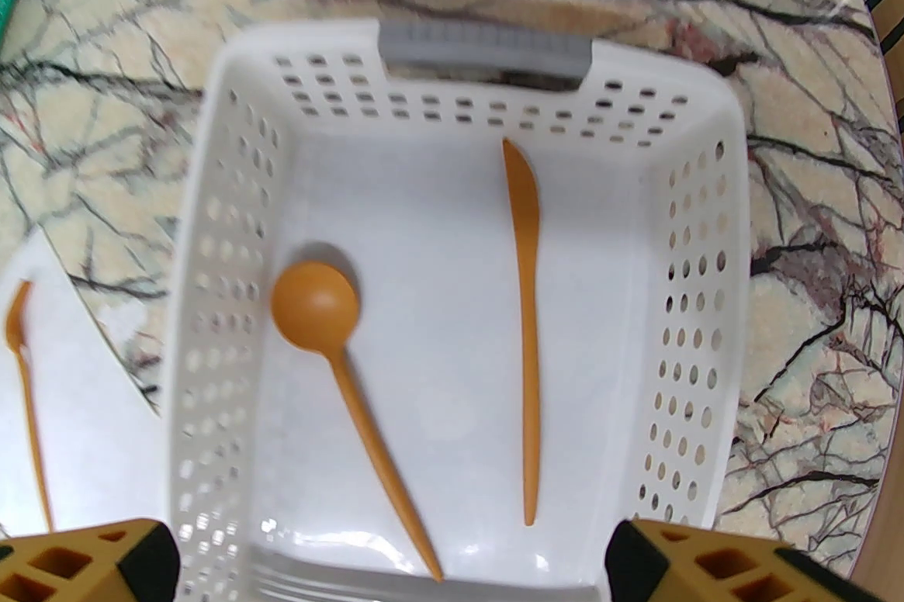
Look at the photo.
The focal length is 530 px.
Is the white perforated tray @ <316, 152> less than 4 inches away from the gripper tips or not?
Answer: No
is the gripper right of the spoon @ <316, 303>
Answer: Yes
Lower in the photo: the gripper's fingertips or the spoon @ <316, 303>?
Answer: The gripper's fingertips
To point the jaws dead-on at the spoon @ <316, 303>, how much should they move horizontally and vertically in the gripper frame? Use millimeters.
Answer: left by 40, down by 44
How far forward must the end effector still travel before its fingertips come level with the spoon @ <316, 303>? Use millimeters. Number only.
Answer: 150
